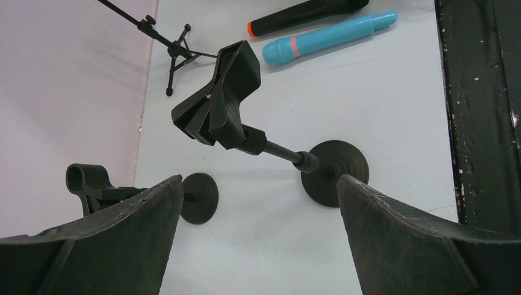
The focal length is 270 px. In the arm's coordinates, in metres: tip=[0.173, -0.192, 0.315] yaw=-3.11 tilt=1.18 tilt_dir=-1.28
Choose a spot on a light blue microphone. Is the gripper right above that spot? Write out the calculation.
Light blue microphone: pixel (286, 48)
Spot straight below the gripper: (366, 200)
Offset right in the picture ≈ -0.110 m
Offset up in the picture ≈ 0.281 m
Picture right, in the arm's axes = (cos(yaw), sin(yaw)) = (cos(-3.11), sin(-3.11)) = (-1.000, -0.032)
Picture up, in the arm's axes = (-sin(yaw), cos(yaw)) = (0.032, -1.000)
Move = offset right · picture right + offset up · picture up = -0.110 · (-1.000, -0.032) + 0.281 · (0.032, -1.000) = (0.119, -0.277) m
Goal = tip + move = (0.173, -0.192) + (0.119, -0.277) = (0.292, -0.469) m
Length of the move = √(0.119² + (-0.277)²) = 0.301 m
Lined up (within 0.02 m)? 0.301 ≥ 0.02, so no
